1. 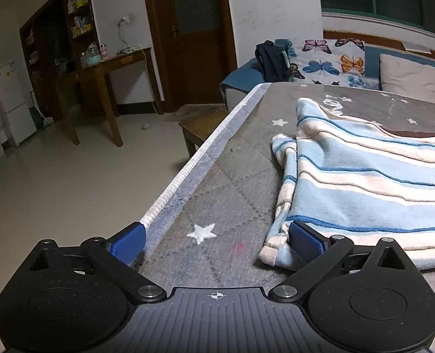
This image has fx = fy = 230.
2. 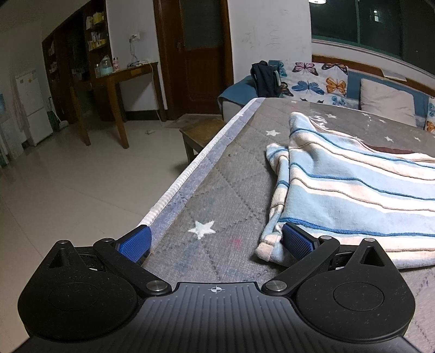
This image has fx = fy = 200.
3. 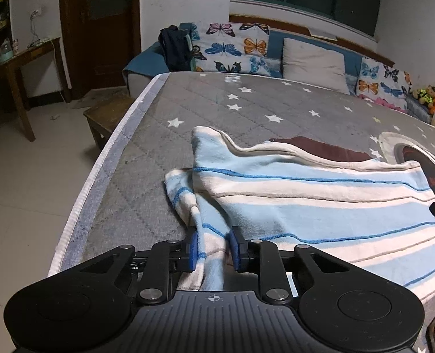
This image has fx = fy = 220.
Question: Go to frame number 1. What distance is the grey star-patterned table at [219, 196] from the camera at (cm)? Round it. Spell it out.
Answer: twenty-two centimetres

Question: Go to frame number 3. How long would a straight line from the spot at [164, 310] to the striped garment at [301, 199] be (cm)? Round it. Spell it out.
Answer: seventeen centimetres

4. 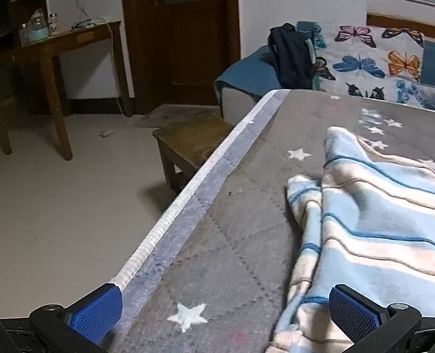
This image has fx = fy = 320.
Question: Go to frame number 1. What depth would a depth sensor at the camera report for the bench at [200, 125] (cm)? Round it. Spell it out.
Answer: one hundred seven centimetres

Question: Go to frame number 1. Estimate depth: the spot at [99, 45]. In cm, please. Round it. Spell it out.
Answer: two hundred twenty-four centimetres

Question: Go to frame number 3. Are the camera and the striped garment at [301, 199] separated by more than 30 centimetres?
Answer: no

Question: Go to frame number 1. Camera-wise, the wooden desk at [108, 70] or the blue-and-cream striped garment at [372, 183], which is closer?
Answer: the blue-and-cream striped garment

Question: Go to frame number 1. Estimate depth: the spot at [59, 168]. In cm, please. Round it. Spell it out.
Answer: one hundred eighty-five centimetres

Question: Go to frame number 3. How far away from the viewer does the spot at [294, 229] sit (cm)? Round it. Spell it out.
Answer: seventeen centimetres

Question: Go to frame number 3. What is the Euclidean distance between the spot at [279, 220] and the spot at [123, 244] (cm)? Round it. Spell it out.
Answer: thirteen centimetres

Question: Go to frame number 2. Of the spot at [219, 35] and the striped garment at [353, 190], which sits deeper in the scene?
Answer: the spot at [219, 35]

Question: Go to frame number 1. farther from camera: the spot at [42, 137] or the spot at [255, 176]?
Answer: the spot at [42, 137]

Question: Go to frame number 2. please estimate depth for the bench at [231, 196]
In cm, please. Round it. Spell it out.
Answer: twenty-one centimetres

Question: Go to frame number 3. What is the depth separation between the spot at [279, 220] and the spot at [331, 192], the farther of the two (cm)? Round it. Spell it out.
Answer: three centimetres

